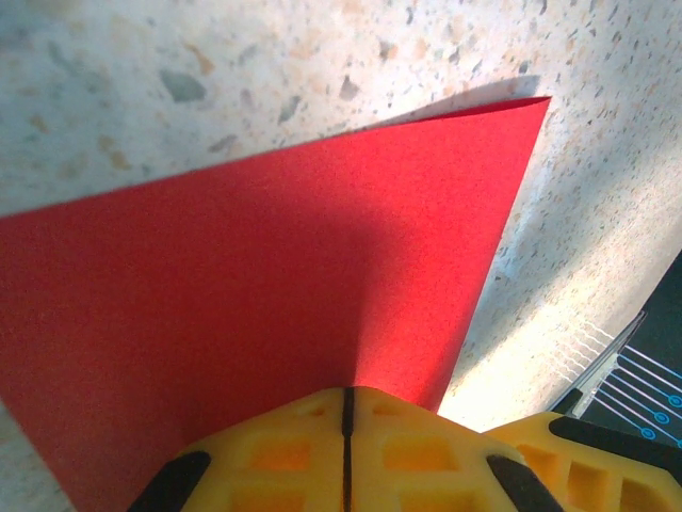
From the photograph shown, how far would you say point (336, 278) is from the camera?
0.225 feet

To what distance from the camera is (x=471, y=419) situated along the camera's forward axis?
0.194 meters

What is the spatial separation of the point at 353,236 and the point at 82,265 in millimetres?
37

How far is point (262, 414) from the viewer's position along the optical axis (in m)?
0.075

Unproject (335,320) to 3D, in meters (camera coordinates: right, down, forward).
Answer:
(-0.001, 0.012, 0.074)

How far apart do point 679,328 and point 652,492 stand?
59.8 centimetres

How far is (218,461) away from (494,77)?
3.02 inches

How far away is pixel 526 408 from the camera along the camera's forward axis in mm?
292

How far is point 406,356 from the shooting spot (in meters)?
0.102

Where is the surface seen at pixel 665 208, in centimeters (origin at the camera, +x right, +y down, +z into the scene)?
(20.3, -2.9, 25.7)

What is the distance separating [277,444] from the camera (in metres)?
0.069

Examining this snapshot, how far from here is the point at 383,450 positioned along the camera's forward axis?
65mm

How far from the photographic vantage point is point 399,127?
6.0 cm

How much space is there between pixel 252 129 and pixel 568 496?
0.115m

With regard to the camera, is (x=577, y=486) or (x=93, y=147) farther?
(x=577, y=486)

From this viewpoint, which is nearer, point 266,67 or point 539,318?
point 266,67

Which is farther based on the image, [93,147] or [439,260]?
[439,260]

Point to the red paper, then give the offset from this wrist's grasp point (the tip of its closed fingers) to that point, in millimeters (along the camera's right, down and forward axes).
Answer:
(266, 267), offset (-12, -33, -35)
